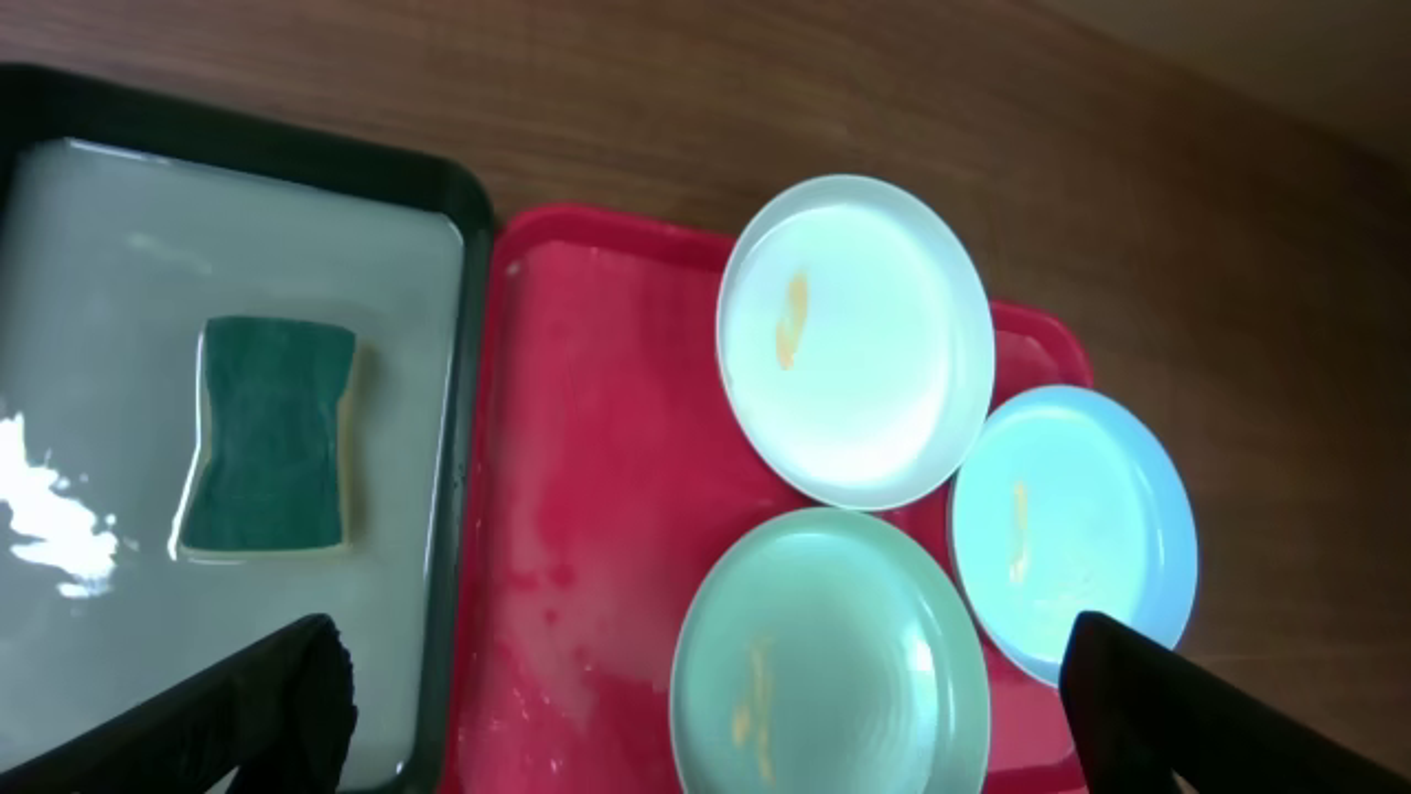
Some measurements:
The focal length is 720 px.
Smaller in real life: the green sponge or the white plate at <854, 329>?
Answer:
The green sponge.
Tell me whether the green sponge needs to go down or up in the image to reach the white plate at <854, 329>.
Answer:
Up.
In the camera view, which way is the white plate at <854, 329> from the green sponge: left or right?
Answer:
Right.
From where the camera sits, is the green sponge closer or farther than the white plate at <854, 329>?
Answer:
Closer.
